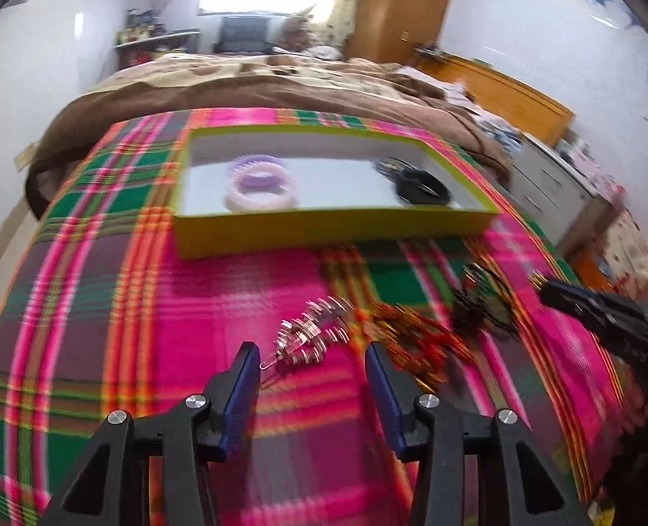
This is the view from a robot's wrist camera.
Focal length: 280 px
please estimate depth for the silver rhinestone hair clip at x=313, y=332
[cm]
14.2 centimetres

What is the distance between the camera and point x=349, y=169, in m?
0.274 metres

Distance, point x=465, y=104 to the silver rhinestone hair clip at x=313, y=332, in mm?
1714 millimetres

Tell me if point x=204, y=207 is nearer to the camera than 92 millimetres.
No

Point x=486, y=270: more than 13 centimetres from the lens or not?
Yes

